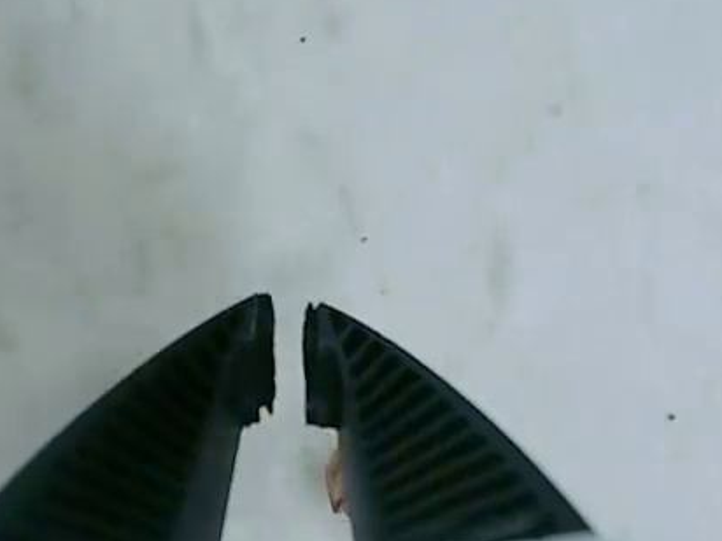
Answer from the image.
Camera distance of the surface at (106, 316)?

6.5 inches

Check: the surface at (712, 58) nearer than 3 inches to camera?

no

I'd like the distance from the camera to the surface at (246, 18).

6.7 inches

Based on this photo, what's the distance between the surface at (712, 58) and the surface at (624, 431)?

3.4 inches

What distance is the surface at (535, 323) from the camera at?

7.0 inches

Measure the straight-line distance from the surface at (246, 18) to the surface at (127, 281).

2.5 inches

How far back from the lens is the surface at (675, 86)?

7.1 inches

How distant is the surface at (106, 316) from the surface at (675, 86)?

5.4 inches

